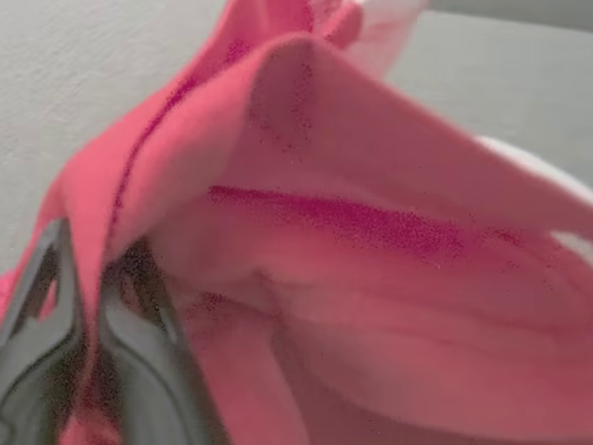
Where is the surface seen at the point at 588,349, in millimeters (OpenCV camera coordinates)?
(56, 25, 155)

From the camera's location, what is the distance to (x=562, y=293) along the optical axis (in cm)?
15.0

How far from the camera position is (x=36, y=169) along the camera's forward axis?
291mm

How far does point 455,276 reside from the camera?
0.458ft

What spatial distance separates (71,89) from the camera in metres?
0.341

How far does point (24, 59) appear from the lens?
14.84 inches

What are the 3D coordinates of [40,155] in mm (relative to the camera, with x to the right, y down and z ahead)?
(-122, -32, 299)

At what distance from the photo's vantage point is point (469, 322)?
14.2cm

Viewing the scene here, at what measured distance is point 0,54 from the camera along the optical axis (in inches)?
15.27

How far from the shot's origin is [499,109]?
0.294 meters

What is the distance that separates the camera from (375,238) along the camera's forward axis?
0.133m
